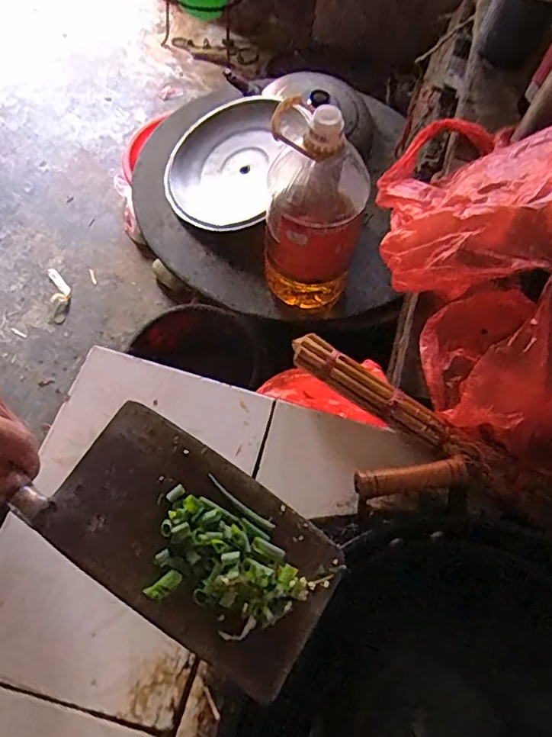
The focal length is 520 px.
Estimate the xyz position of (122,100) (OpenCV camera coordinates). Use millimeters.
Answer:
(-551, -961, 1872)

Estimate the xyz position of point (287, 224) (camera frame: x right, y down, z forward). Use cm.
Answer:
(1.7, -22.6, 82.2)

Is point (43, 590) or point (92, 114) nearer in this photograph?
point (43, 590)

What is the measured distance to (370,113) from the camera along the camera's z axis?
1.238m

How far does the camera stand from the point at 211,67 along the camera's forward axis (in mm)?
1945

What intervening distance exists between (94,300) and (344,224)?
0.935m

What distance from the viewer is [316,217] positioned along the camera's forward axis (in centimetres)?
78.1

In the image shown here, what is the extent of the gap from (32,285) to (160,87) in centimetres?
90.3

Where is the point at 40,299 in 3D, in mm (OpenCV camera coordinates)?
(-665, -195, 1477)

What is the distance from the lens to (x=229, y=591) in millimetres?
381

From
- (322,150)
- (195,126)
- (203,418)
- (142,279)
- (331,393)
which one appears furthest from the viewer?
(142,279)

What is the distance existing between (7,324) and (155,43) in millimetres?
1316

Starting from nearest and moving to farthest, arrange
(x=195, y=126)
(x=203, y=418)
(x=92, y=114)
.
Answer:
1. (x=203, y=418)
2. (x=195, y=126)
3. (x=92, y=114)

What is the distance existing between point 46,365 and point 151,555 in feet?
3.749

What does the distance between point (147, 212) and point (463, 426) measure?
0.835 m

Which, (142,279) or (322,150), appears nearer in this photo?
(322,150)

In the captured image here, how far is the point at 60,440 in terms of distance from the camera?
1.646ft

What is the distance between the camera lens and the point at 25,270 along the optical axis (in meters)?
1.517

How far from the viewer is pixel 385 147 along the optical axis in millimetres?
1210

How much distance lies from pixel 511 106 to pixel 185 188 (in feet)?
2.021

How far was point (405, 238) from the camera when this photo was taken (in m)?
0.549

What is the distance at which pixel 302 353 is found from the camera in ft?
1.735
